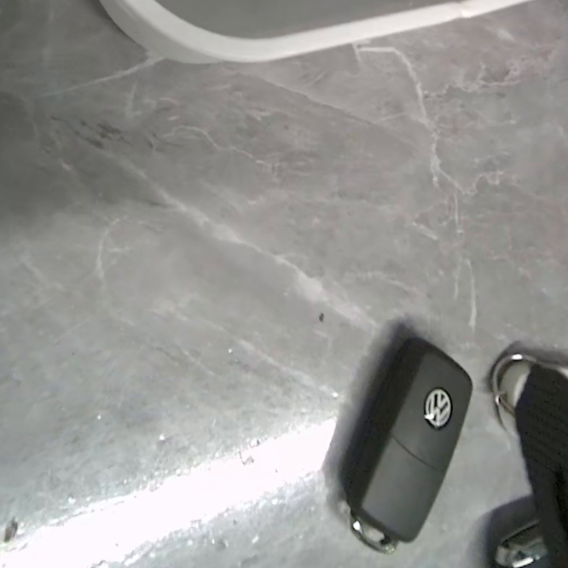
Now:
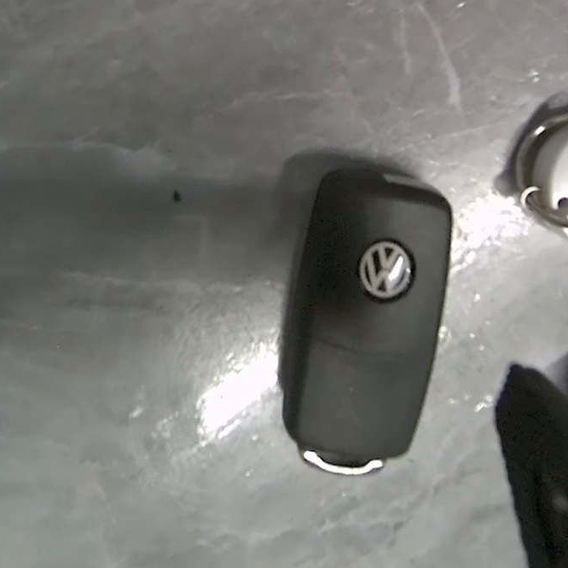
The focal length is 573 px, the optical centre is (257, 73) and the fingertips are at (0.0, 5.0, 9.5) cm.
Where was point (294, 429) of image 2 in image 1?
[357, 500]
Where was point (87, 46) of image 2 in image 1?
[305, 203]
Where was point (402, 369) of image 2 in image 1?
[430, 477]
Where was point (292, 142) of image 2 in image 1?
[390, 311]
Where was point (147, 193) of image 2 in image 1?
[306, 308]
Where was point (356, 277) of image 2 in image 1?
[423, 406]
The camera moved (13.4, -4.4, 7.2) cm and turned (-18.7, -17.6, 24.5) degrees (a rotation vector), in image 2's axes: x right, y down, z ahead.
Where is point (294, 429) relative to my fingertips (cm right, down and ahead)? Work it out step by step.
In image 1: (357, 500)
Lens distortion: small
Corrected for the turn = (357, 500) rotated by (18.7, 17.6, -24.5) degrees = (653, 191)
Disparity in x = 653 − 294 = 359 px
Pixels from centre = 653 − 257 = 396 px
Depth = (focal length × move right − pixels from centre × move ahead) / disparity = (573 × 13.4 − 396 × 7.2) / 359 = (7678.2 − 2851.2) / 359 = 4827 / 359 = 13.4 cm
Right of the camera ≈ 0.9 cm
Down from the camera ≈ 7.8 cm
Offset = (right, down, depth) − fingertips = (0.9, 7.8, 13.4) − (0.0, 5.0, 9.5) = (0.9, 2.8, 3.9) cm
Between the fingers? no
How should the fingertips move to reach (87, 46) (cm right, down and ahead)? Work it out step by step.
In image 1: (305, 203)
Lens distortion: small
Corrected for the turn = (305, 203) rotated by (18.7, 17.6, -24.5) degrees = (501, -53)
Disparity in x = 501 − 87 = 414 px
Pixels from centre = 501 − 257 = 244 px
Depth = (focal length × move right − pixels from centre × move ahead) / disparity = (573 × 13.4 − 244 × 7.2) / 414 = (7678.2 − 1756.8) / 414 = 5921.4 / 414 = 14.3 cm
Right of the camera = (x − centre x) × depth / focal length = (87 − 257) × 14.3 / 573 = -4.2 cm
Down from the camera = (y − centre y) × depth / focal length = (46 − 73) × 14.3 / 573 = -0.7 cm
Offset = (right, down, depth) − fingertips = (-4.2, -0.7, 14.3) − (0.0, 5.0, 9.5) = (-4.2, -5.7, 4.8) cm
Between the fingers? no
